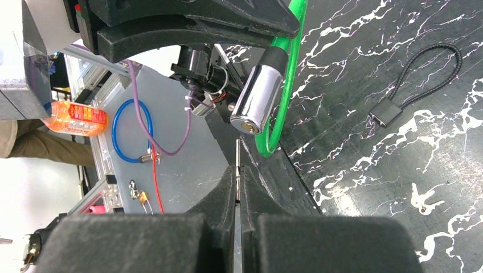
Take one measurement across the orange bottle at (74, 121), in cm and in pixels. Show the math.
Real span ≈ 9.6 cm
Edge pixels: (72, 134), (79, 103)
Span in the image = √((79 − 72)² + (134 − 103)²) = 32 px
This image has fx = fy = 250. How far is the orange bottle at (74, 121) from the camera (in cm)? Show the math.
Distance from the camera = focal length × real span ÷ span in the image = 250 × 9.6 ÷ 32 = 75.0 cm
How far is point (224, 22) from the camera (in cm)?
14.7
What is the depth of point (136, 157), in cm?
70.6
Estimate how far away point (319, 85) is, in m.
0.445
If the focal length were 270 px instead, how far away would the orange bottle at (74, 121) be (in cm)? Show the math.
Distance from the camera = focal length × real span ÷ span in the image = 270 × 9.6 ÷ 32 = 81.0 cm
